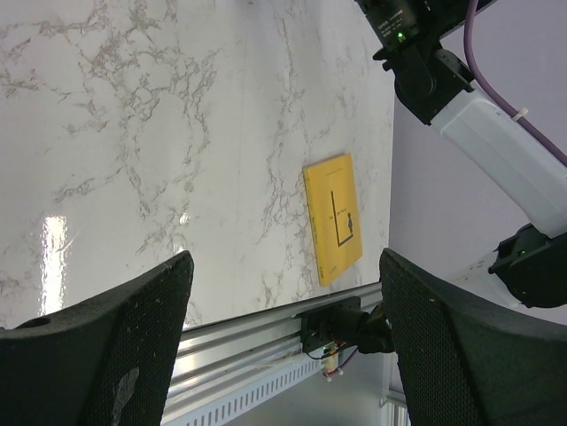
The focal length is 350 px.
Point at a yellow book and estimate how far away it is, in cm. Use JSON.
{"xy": [330, 179], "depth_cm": 61.9}
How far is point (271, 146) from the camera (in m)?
0.517
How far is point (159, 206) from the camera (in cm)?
37.9
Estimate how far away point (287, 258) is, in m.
0.557
